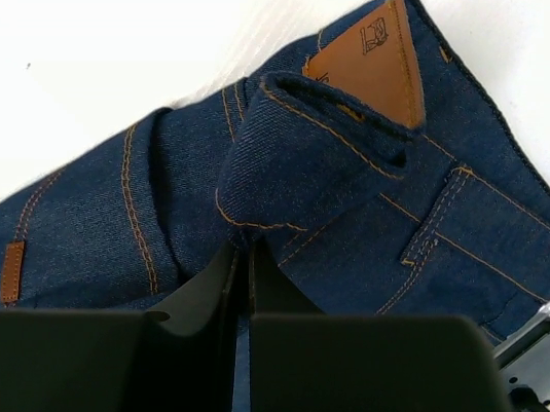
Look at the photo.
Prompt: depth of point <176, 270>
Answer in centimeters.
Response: 19.9 cm

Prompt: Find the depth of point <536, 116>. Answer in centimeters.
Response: 22.3 cm

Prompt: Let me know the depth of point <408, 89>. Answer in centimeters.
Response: 15.7 cm

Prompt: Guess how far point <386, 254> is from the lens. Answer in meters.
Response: 0.226 m

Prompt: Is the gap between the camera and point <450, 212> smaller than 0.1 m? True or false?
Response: false

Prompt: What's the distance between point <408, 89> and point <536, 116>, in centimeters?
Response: 11.4 cm

